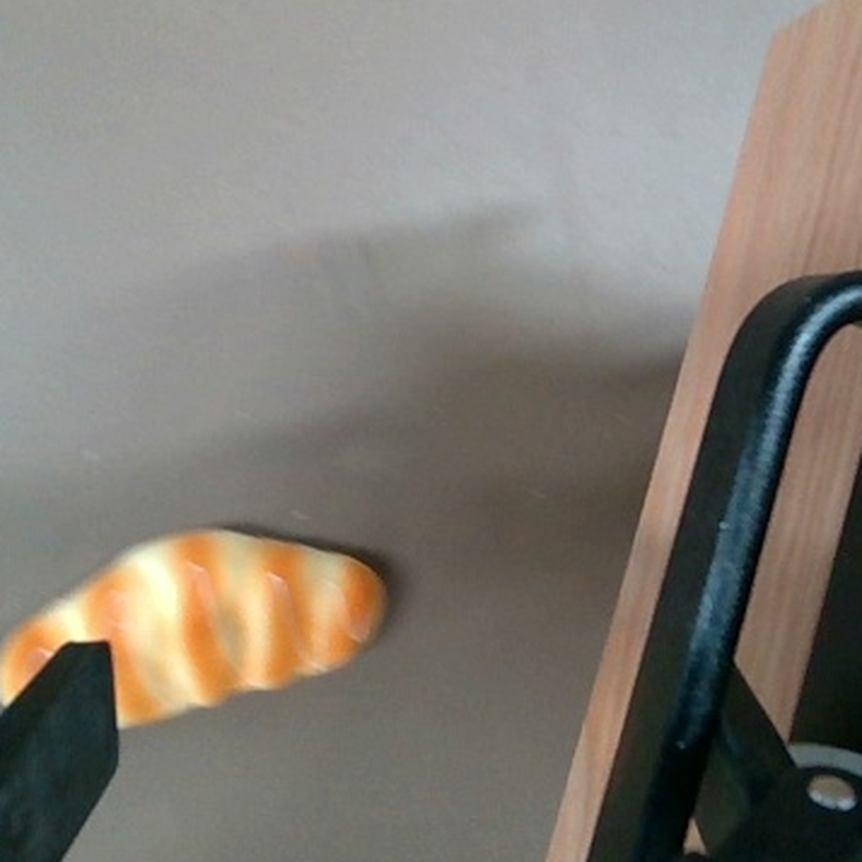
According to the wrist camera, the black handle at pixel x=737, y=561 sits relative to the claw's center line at 0.028 meters up.
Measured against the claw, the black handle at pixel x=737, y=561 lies right.
